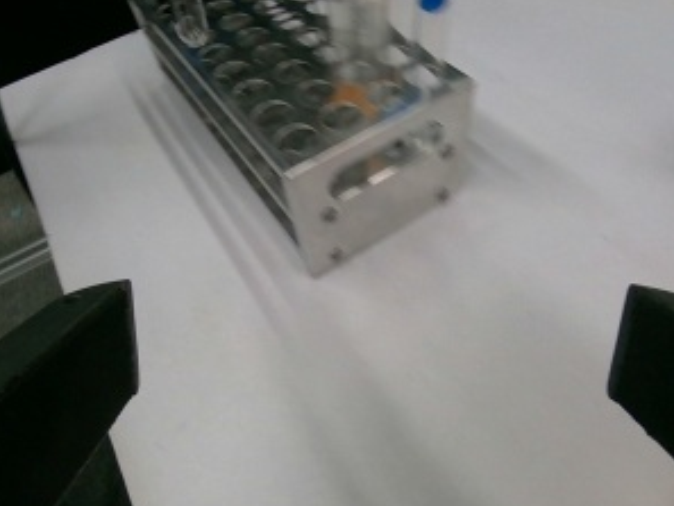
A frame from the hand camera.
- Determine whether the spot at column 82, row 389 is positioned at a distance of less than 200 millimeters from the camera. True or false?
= true
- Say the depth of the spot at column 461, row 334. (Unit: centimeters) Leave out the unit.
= 23.2
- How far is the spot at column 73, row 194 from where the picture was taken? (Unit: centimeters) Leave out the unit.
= 32.6
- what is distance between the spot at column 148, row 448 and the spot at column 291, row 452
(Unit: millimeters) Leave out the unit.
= 66
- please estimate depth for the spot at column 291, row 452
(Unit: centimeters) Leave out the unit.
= 20.8
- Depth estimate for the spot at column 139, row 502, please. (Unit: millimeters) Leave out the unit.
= 203
